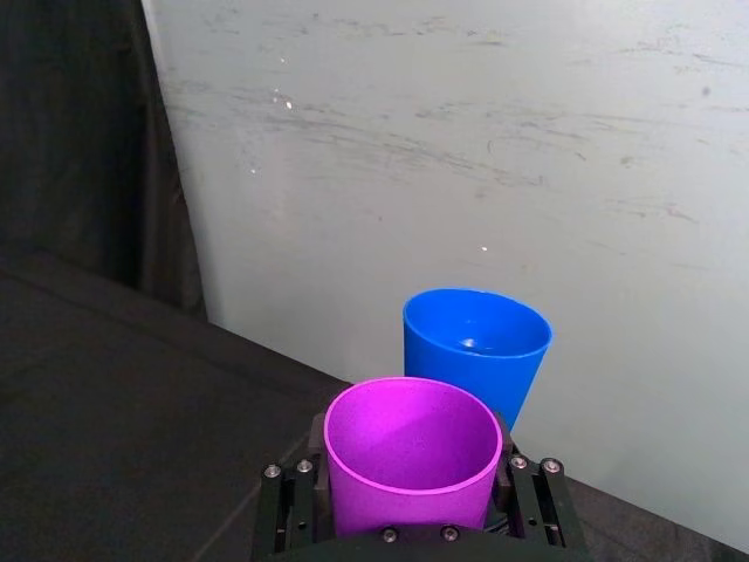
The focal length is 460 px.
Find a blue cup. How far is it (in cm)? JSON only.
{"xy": [474, 340], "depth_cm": 21.9}
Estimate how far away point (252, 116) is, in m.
0.72
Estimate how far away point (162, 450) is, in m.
0.35
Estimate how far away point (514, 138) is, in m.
0.53
